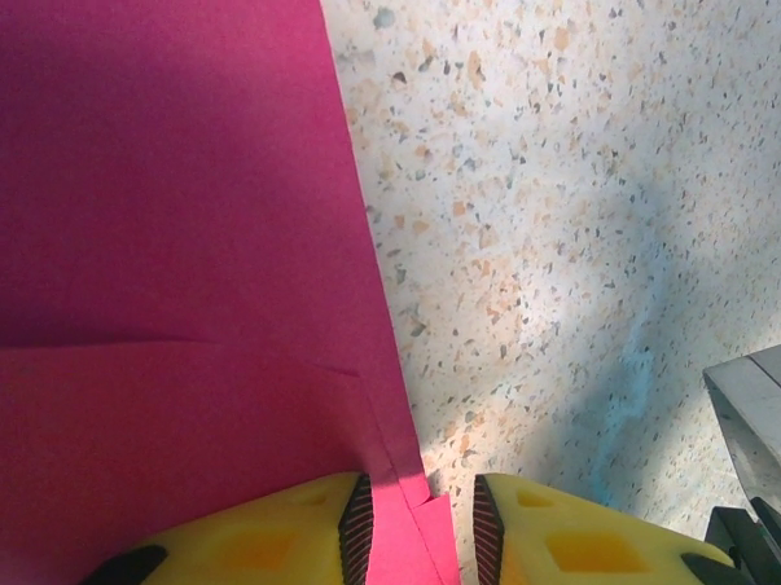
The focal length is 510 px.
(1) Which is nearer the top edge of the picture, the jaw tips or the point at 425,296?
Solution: The point at 425,296.
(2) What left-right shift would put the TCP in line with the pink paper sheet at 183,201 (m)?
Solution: 0.029 m left.
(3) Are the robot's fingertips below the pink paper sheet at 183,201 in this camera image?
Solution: Yes.
